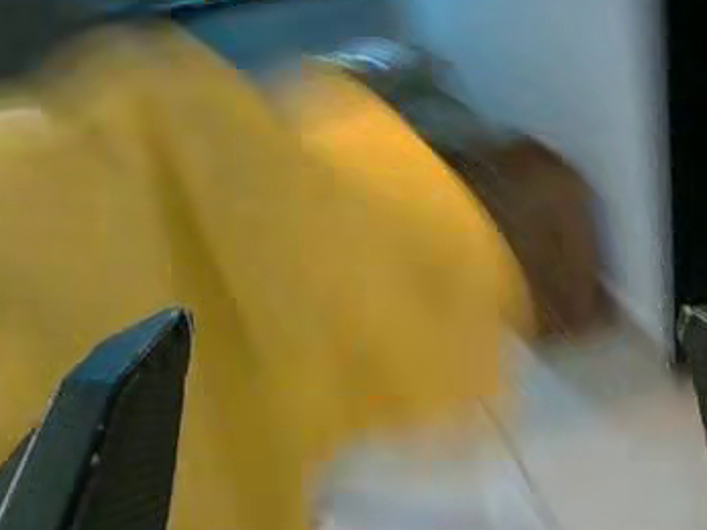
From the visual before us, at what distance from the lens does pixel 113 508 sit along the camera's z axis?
0.263ft

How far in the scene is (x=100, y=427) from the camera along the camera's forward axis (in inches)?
3.19

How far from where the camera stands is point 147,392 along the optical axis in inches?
3.66

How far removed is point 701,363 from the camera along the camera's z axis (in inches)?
4.29

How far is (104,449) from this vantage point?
0.262 ft

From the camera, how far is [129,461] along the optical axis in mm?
85
